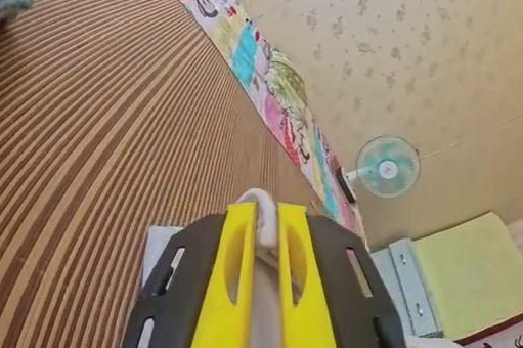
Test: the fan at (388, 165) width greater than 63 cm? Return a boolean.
False
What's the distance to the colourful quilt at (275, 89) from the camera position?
115 cm.
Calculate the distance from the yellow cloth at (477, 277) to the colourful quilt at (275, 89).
217 cm.
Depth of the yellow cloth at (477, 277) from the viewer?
199 cm.
